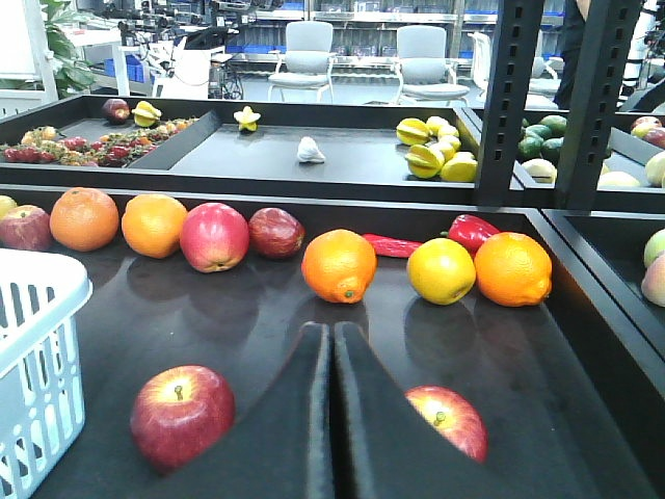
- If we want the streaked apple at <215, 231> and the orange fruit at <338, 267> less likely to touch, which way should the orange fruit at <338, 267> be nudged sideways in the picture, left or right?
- Right
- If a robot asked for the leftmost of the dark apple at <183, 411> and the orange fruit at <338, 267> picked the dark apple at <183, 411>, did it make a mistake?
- No
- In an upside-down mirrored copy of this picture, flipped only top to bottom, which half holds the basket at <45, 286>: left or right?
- Left
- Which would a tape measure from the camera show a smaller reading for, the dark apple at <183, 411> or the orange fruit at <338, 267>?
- The dark apple
